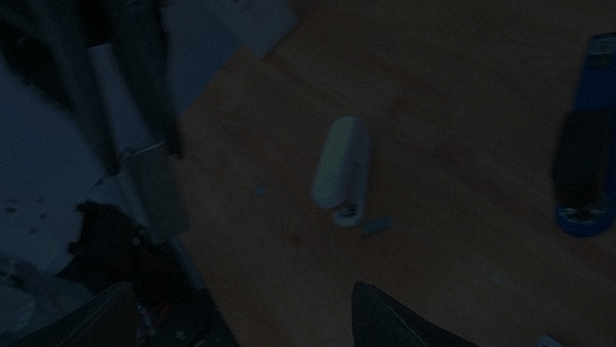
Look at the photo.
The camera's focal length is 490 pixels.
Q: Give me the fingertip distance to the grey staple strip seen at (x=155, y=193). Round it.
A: 4 cm
